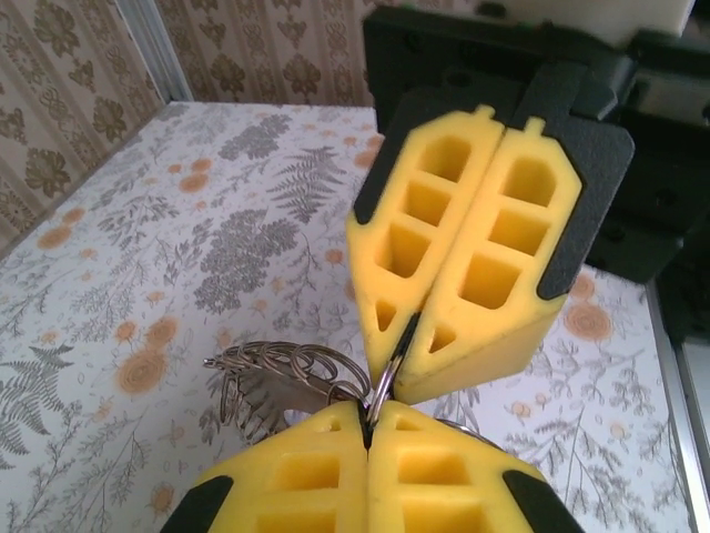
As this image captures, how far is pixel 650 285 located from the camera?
1.295ft

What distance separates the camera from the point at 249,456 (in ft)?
0.23

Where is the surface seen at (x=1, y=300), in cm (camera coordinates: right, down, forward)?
(-39.4, 3.7, 47.2)

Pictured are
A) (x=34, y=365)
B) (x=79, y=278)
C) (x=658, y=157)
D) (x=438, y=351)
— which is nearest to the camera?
(x=438, y=351)

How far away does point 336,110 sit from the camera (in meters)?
0.67

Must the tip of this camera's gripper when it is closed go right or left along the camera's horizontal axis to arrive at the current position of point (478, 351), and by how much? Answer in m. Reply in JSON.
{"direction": "right", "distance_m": 0.023}

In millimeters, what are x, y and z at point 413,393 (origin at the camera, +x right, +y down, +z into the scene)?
(12, 28, 95)

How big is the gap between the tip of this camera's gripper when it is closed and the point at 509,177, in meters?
0.06

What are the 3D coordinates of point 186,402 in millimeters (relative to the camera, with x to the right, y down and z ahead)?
(-146, 115, 365)

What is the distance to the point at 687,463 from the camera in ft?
0.97

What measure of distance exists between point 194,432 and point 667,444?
354 mm

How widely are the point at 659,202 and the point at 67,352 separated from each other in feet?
1.58

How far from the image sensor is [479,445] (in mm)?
72

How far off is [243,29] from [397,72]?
0.68 metres

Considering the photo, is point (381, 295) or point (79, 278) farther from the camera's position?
point (79, 278)

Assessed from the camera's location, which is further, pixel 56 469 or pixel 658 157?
pixel 56 469

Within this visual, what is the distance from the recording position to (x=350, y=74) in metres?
0.70

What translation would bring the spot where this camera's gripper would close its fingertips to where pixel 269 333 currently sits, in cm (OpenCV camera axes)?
(-8.6, 2.8, 31.0)

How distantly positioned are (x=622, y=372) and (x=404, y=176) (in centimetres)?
33.1

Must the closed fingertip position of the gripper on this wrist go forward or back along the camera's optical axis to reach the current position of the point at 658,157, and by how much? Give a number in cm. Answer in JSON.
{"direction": "forward", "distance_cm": 1.8}

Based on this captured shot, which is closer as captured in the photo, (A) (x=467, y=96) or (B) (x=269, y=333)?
(A) (x=467, y=96)

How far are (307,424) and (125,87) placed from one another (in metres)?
0.81

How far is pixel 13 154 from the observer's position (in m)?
0.56

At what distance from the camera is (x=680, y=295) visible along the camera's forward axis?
0.37 metres

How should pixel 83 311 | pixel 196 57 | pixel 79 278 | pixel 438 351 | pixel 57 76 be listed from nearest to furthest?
pixel 438 351, pixel 83 311, pixel 79 278, pixel 57 76, pixel 196 57

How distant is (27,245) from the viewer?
1.740 feet

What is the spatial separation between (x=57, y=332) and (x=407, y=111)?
0.47 metres
